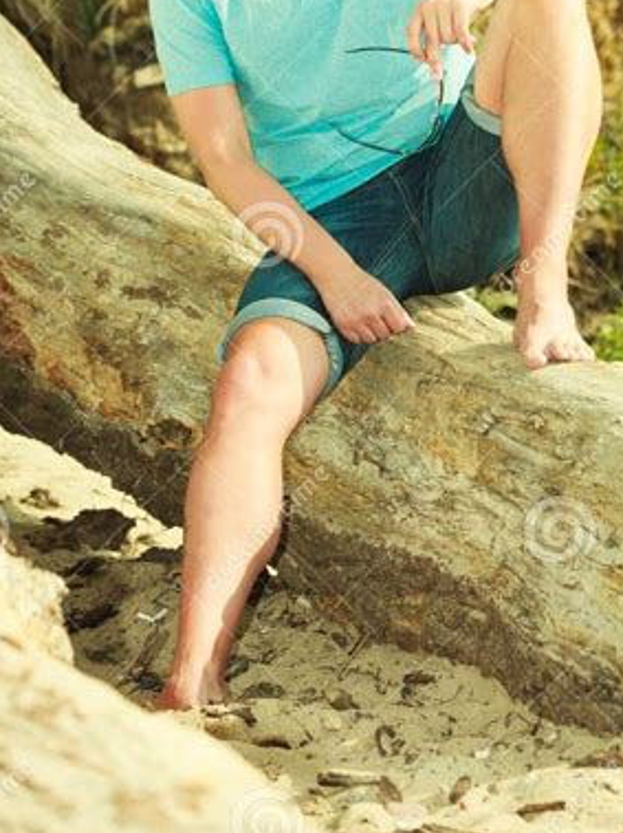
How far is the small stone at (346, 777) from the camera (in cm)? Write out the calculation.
Endpoints: (317, 778), (384, 778)
True size: about 11.1 cm
Size in the image = 384 - 317 = 67 px
Focal length: about 2210 px
Depth = focal length * true size / size in the image = 2210 * 11.1 / 67 = 366.1 cm
